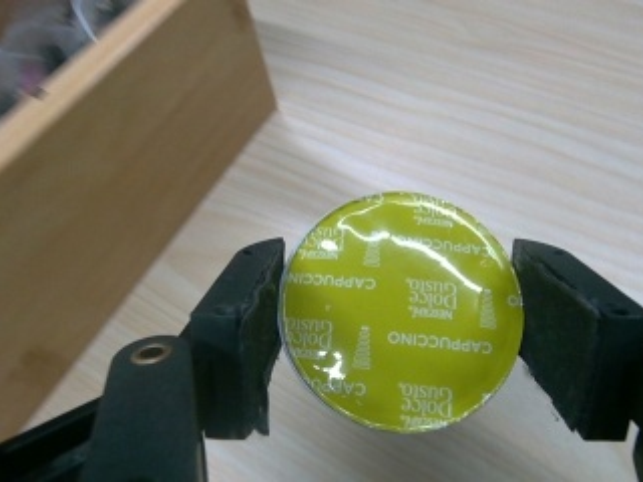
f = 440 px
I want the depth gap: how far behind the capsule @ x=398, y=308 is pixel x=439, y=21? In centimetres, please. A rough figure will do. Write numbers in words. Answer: sixteen centimetres
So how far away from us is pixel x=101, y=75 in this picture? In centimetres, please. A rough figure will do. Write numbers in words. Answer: thirteen centimetres
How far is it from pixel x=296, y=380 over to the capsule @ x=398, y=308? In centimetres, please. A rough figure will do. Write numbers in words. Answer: nine centimetres
